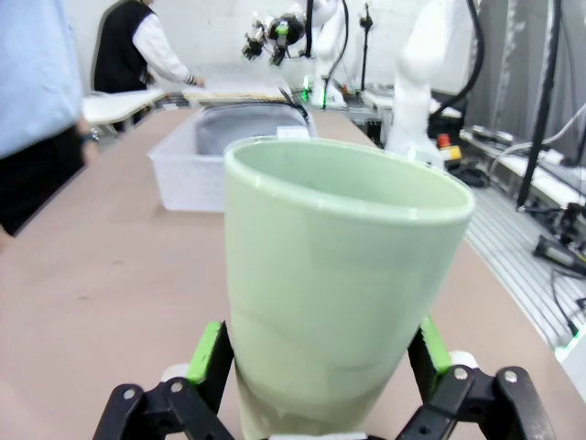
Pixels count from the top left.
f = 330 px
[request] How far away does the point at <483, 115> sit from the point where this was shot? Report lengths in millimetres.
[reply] 2941mm.
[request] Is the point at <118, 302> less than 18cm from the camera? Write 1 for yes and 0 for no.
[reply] 0
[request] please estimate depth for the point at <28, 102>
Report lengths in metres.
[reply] 0.408m.
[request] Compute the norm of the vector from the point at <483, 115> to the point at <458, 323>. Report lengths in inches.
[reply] 136.5in.
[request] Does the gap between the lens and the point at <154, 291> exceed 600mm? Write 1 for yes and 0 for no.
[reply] 0
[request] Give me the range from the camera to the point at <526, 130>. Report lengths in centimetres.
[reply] 252.5cm.
